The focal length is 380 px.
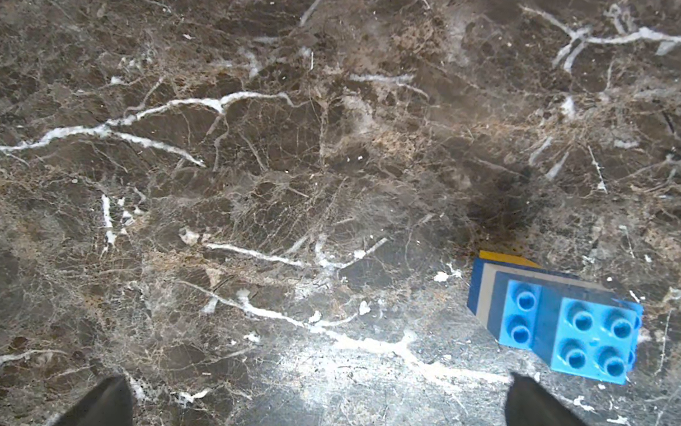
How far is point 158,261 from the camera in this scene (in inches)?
11.97

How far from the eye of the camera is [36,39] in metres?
0.29

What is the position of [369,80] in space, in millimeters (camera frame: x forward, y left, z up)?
(285, -21, 96)

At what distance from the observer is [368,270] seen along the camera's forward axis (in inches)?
11.74

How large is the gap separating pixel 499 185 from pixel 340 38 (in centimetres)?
15.9

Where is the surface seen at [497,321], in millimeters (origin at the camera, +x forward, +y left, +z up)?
(206, -81, -52)

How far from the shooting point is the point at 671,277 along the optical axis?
0.950ft

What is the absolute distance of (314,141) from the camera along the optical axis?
11.45 inches

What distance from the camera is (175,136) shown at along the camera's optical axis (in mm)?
295

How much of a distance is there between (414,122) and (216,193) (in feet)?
0.54

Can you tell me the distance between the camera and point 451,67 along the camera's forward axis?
0.926ft

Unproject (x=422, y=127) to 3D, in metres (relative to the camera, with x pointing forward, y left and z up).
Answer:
(0.287, -0.061, 0.061)

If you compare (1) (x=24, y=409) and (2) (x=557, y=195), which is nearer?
(2) (x=557, y=195)

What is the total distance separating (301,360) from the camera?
0.31 m

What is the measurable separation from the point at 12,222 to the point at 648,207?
50.4 centimetres

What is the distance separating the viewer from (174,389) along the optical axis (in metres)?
0.31

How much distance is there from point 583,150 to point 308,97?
207 mm

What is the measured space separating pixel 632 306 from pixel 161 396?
32.8 centimetres

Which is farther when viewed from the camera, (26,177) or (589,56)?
(26,177)

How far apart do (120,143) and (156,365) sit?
175 millimetres

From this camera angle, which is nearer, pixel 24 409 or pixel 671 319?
pixel 671 319
